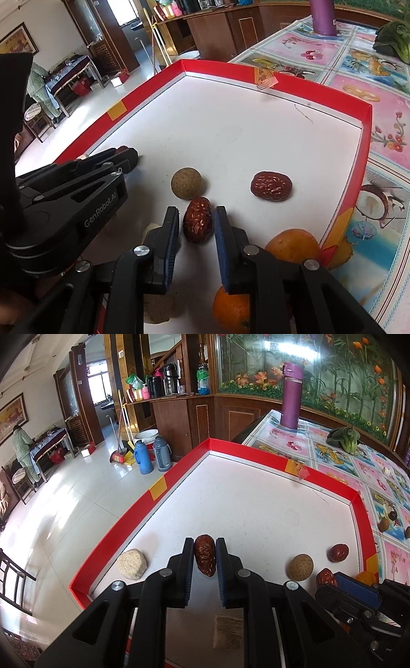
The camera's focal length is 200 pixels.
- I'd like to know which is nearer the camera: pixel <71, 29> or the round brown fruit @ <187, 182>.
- the round brown fruit @ <187, 182>
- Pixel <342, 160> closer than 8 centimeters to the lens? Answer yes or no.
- no
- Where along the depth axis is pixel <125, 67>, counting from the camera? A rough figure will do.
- approx. 311 centimeters
